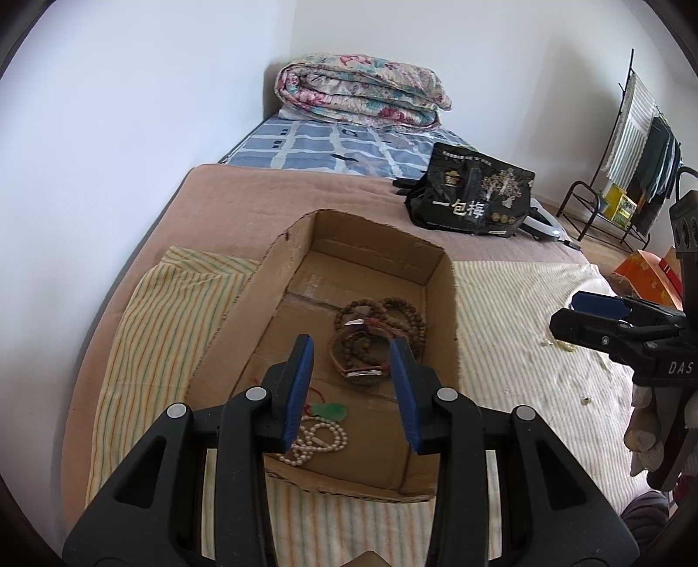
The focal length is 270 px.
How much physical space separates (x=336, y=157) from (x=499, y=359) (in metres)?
0.592

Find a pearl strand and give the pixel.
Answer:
(319, 441)

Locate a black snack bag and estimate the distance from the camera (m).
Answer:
(471,196), 0.420 m

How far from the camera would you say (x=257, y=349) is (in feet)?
0.752

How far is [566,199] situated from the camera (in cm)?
155.0

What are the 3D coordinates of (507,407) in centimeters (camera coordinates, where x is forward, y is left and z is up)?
(22.2, -16.6, -14.0)

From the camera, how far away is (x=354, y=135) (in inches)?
33.90

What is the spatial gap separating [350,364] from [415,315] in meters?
0.094

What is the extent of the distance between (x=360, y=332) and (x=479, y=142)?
71.50 inches

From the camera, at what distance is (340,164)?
0.616 metres

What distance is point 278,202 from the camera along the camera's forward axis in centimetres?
42.7

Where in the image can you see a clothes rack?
(633, 144)

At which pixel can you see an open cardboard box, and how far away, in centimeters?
(449,305), 24.3 centimeters

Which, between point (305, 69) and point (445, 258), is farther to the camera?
point (305, 69)

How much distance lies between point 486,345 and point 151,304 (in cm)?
38.6

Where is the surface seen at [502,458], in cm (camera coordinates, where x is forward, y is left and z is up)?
(5.8, -4.6, -5.6)

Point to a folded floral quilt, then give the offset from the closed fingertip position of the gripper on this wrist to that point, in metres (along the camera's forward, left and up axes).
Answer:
(362,92), offset (0.787, -0.052, 0.782)

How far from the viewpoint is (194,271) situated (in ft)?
0.924

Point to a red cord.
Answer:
[317, 392]

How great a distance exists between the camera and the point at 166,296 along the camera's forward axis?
0.251 meters

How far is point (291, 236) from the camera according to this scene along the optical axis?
0.273m

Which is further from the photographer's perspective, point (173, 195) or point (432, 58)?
point (432, 58)

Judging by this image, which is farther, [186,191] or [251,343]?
[186,191]
